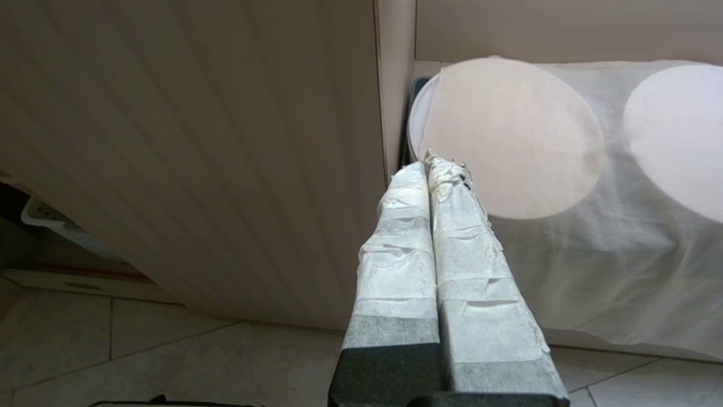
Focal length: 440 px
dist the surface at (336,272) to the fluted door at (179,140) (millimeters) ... 289
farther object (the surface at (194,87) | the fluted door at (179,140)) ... fluted door at (179,140)
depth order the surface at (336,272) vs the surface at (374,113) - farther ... surface at (336,272)
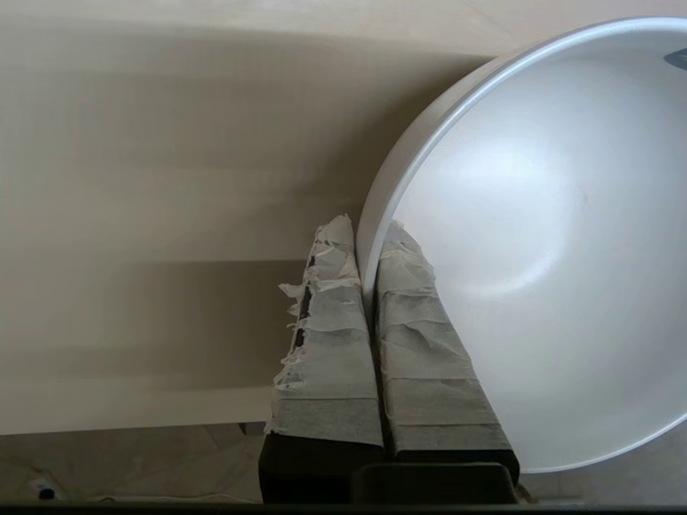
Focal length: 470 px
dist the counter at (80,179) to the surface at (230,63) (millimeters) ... 60
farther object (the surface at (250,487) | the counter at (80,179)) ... surface at (250,487)
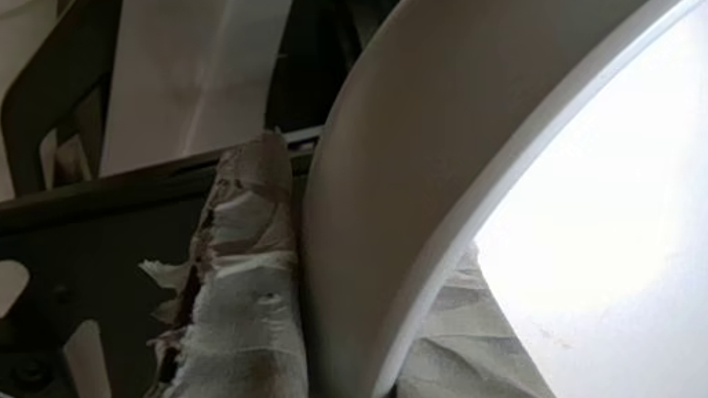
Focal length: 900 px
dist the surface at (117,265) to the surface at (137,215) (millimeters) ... 16
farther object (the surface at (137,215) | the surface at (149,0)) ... surface at (149,0)
